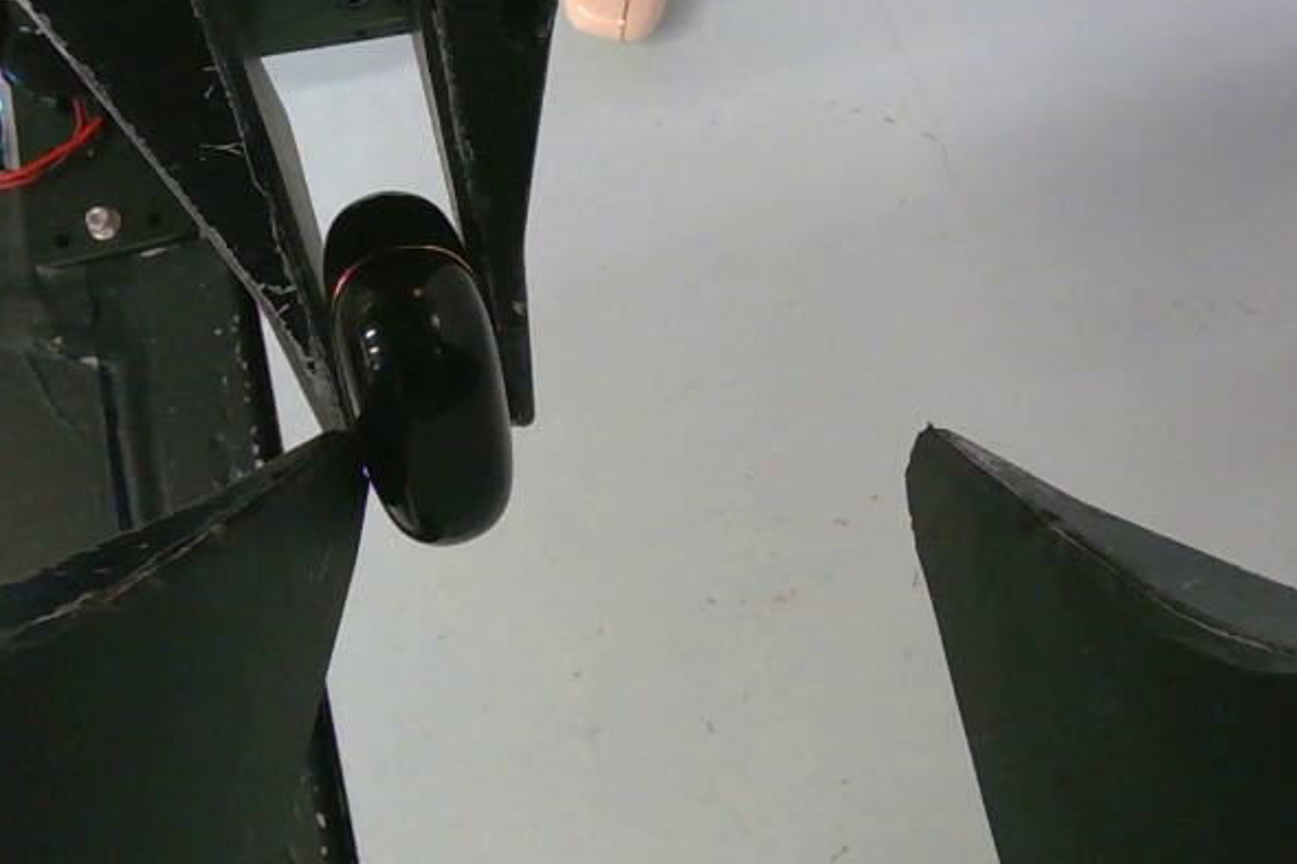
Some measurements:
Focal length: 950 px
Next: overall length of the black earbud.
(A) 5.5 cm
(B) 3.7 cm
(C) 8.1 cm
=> (A)
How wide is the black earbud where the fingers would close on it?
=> 2.3 cm
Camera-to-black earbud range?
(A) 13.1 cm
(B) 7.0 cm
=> (A)
